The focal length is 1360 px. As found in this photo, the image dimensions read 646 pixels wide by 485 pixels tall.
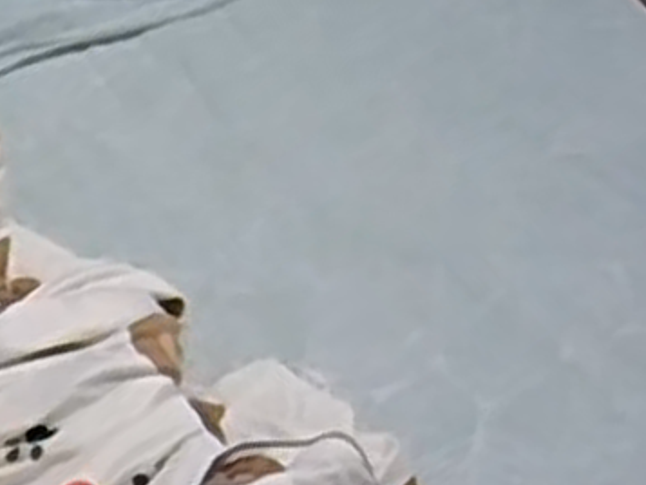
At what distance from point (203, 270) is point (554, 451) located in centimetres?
42.0

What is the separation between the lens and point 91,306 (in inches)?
45.32

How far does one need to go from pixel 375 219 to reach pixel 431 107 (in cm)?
17.7

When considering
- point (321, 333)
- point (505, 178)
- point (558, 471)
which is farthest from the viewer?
point (505, 178)

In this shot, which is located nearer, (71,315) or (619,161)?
(71,315)

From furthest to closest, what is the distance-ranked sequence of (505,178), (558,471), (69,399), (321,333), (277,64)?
(277,64), (505,178), (321,333), (558,471), (69,399)

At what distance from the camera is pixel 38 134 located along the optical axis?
1.540 m

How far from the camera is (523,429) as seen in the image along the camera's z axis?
1239 millimetres

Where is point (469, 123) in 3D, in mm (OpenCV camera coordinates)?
(169, -137, 1562)

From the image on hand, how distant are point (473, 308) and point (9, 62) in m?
0.639

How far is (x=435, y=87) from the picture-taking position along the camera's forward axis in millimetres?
1619

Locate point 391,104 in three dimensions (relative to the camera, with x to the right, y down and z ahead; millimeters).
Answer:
(80, -161, 1576)

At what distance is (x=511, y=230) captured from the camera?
1471mm

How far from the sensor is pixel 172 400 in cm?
107.5

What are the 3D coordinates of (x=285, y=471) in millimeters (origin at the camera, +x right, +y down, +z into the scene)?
(-28, 170, 1027)

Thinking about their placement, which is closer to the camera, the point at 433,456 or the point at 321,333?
the point at 433,456

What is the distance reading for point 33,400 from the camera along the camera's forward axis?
1.081m

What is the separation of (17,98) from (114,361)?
585mm

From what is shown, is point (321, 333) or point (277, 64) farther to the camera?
point (277, 64)

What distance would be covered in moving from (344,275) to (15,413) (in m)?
0.392

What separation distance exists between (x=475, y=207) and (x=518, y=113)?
192 millimetres

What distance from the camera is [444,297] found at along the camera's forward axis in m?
1.334

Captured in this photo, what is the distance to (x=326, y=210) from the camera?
1.436 meters
